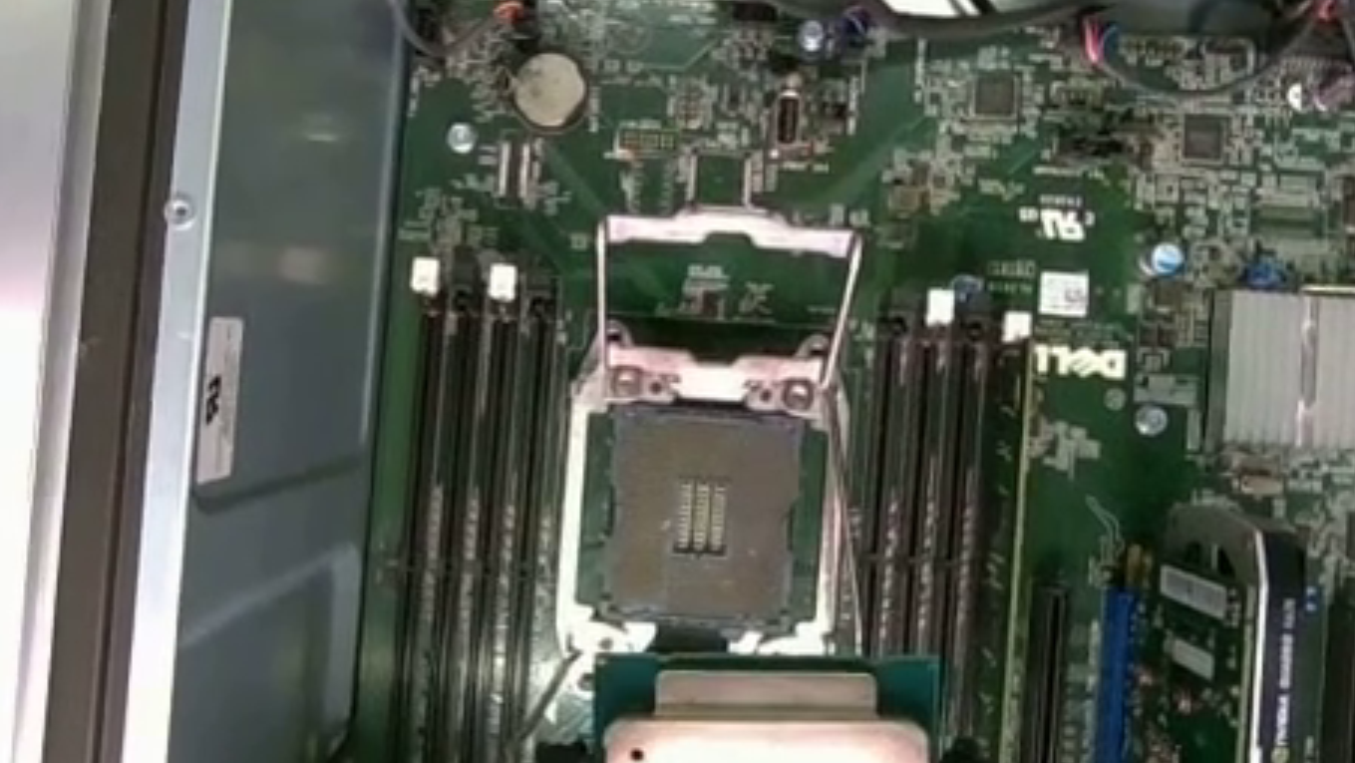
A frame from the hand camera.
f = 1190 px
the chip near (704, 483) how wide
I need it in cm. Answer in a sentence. The true width of the chip near (704, 483) is 4.9 cm.
